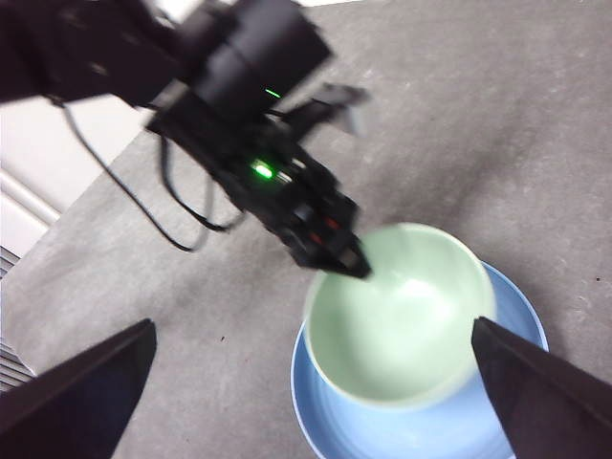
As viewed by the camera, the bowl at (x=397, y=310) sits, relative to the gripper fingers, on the right.
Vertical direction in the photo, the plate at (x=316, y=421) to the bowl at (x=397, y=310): up.
